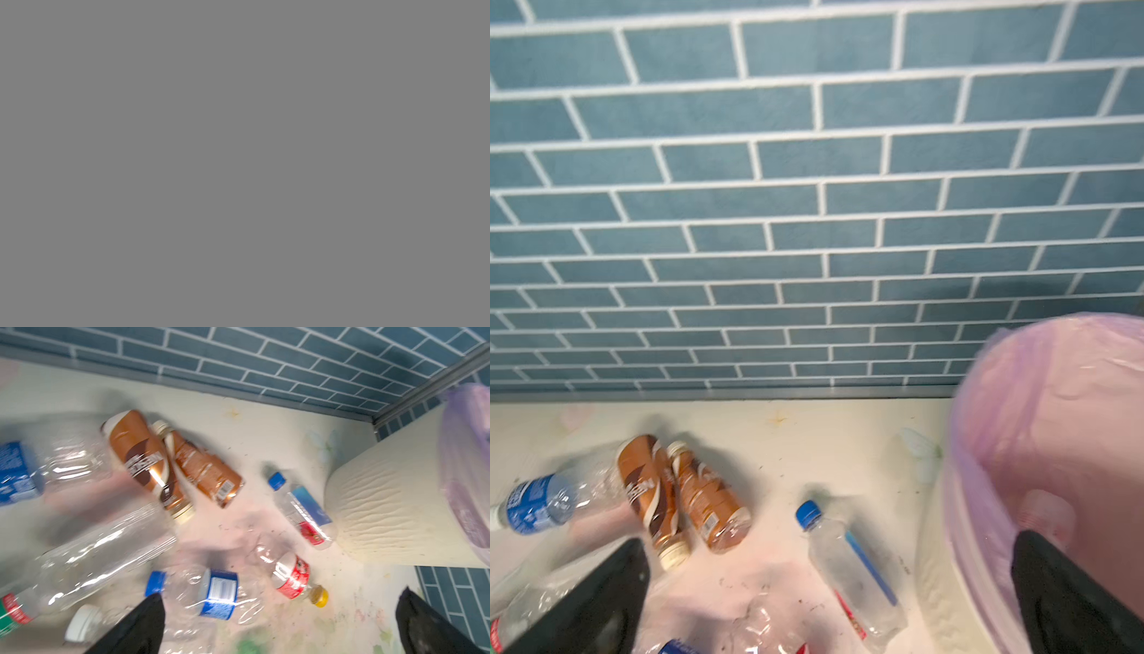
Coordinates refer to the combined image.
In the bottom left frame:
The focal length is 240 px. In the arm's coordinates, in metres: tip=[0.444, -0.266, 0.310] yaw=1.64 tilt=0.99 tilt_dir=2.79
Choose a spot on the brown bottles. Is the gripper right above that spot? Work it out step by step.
Brown bottles: pixel (169, 464)
Going straight down, the gripper lands at: (165, 583)
Offset right in the picture: about -0.021 m
Offset up in the picture: about 0.147 m
Picture right, in the arm's axes = (cos(yaw), sin(yaw)) = (cos(1.64), sin(1.64)) = (-0.069, 0.998)
Picture up, in the arm's axes = (-sin(yaw), cos(yaw)) = (-0.998, -0.069)
Move = offset right * picture right + offset up * picture up = -0.021 * (-0.069, 0.998) + 0.147 * (-0.998, -0.069) = (-0.145, -0.031) m
New position = tip + move = (0.444, -0.266) + (-0.145, -0.031) = (0.299, -0.297) m
Distance to move = sqrt((-0.145)^2 + (-0.031)^2) = 0.148 m
Lined up (within 0.02 m)? 0.148 >= 0.02, so no
